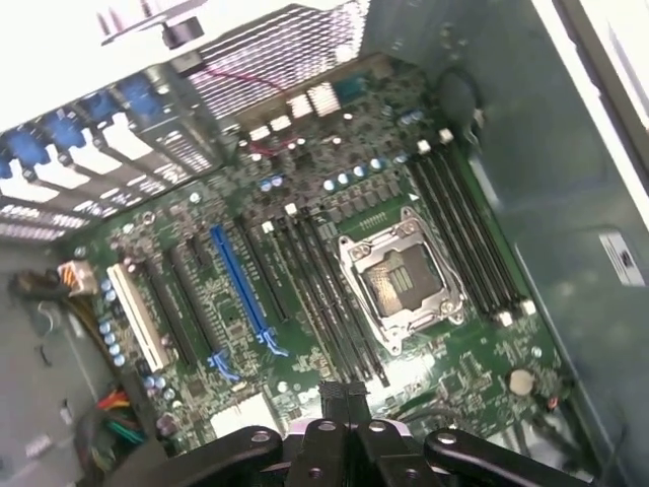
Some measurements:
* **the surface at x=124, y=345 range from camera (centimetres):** 31
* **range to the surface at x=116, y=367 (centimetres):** 31
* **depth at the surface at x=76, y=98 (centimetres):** 17
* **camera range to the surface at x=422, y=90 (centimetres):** 33
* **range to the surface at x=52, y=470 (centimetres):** 22
